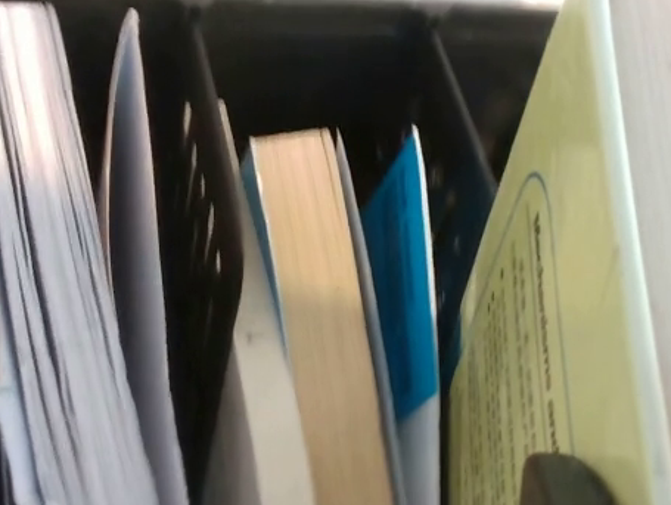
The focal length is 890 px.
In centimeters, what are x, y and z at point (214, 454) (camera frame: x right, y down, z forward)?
(-3.4, 5.7, 24.7)

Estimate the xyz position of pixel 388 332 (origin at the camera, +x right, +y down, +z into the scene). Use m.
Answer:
(0.017, 0.025, 0.280)

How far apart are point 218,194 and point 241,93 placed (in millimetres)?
69

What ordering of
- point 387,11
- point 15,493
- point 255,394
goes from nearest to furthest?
1. point 15,493
2. point 255,394
3. point 387,11

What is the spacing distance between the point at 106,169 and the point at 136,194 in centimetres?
1.3

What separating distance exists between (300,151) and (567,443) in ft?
0.549

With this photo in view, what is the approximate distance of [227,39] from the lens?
0.288 m

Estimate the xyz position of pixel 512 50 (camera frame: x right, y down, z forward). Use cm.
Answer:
(6.6, -7.5, 33.8)

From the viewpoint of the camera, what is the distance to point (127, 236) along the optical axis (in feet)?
0.761

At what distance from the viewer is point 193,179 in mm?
271

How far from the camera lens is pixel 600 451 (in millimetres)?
105

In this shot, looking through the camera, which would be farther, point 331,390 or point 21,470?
point 331,390

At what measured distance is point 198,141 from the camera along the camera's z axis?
0.264 m

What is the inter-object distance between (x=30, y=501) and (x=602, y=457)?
0.125 metres

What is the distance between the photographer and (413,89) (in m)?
0.322

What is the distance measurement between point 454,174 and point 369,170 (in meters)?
0.057

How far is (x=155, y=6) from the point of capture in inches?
10.60

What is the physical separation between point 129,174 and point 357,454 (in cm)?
9.6

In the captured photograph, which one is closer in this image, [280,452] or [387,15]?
[280,452]

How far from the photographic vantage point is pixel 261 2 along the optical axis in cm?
28.5

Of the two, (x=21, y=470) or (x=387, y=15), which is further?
(x=387, y=15)

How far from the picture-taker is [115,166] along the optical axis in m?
0.245

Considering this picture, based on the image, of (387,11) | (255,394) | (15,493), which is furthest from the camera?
(387,11)
